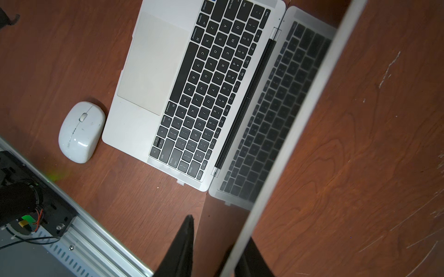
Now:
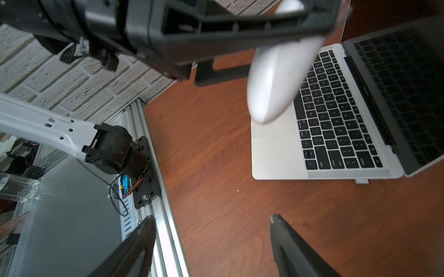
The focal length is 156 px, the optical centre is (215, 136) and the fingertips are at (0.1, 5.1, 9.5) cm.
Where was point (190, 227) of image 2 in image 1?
[126, 231]
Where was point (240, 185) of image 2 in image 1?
[159, 182]
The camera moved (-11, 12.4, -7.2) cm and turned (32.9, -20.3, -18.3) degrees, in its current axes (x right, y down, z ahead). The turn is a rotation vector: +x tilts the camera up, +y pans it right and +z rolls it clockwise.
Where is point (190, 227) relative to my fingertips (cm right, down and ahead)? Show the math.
In image 1: (126, 231)
Lens distortion: small
Without the rotation = (126, 231) rotated by (-32.9, 20.3, 18.3) degrees = (106, 339)
Parallax in y = 339 - 227 = 112 px
Pixels from centre = 339 - 136 = 203 px
Depth = (focal length × move down - pixels from centre × move ahead) / parallax = (156 × 12.4 - 203 × (-7.2)) / 112 = (1934.4 - (-1461.6)) / 112 = 3396 / 112 = 30.3 cm
Right of the camera ≈ -4.8 cm
Down from the camera ≈ 16.6 cm
From the fingertips = (right, down, depth) - fingertips = (-4.8, 16.6, 30.3) - (0.1, 5.1, 9.5) = (-4.9, 11.5, 20.8) cm
Between the fingers? no
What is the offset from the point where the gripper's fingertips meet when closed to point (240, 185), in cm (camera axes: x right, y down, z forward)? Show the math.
In image 1: (159, 182)
Lens distortion: small
Without the rotation = (159, 182) rotated by (-32.9, 20.3, 18.3) degrees = (176, 282)
Parallax in y = 282 - 185 = 97 px
Pixels from centre = 282 - 136 = 146 px
Depth = (focal length × move down - pixels from centre × move ahead) / parallax = (156 × 12.4 - 146 × (-7.2)) / 97 = (1934.4 - (-1051.2)) / 97 = 2985.6 / 97 = 30.8 cm
Right of the camera ≈ 5.0 cm
Down from the camera ≈ 9.1 cm
From the fingertips = (right, down, depth) - fingertips = (5.0, 9.1, 30.8) - (0.1, 5.1, 9.5) = (4.9, 4.0, 21.3) cm
Between the fingers? no
